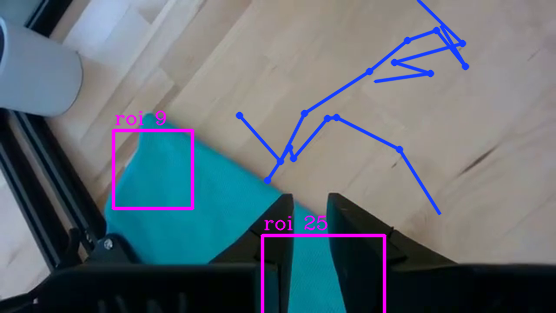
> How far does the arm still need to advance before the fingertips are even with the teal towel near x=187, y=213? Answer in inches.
5.2 inches
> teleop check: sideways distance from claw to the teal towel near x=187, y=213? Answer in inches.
Left: 3.9 inches
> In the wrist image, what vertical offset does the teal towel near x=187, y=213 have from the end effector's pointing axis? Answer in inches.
Down: 3.2 inches
